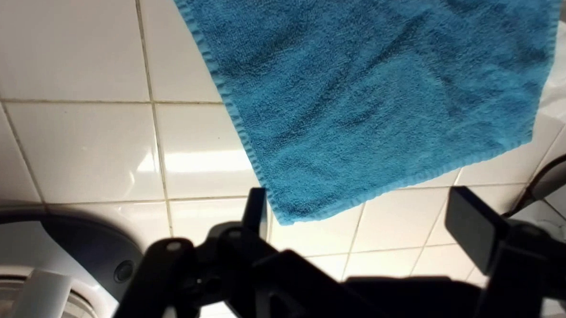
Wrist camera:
Prompt: I want to know how far pixel (83,219) is from the camera. A rough figure will do. Tell me briefly.
Response: Roughly 36 cm.

Prompt: Give me the depth of pixel (319,158). A rough figure will do. Tell me briefly.
Response: The camera is 36 cm from pixel (319,158).

Prompt: Give me the depth of pixel (204,49). A rough figure will do. Tell me briefly.
Response: About 28 cm.

Prompt: Would pixel (337,233) be more than 70 cm from the camera in this shot?
Response: No

Prompt: ok so pixel (525,218) and pixel (376,148), which one is further away from the camera in this shot
Tell me briefly.
Response: It's pixel (525,218).

Prompt: Is pixel (533,200) less than 30 cm out from the lens?
Response: No

Prompt: Distance of pixel (525,218) relative to pixel (337,233)? A rough figure will do. Tell me briefly.
Response: About 25 cm apart.

Prompt: Determine the distance from pixel (376,148) to pixel (83,219). A rough figure will do. Tell me briefly.
Response: They're about 31 cm apart.

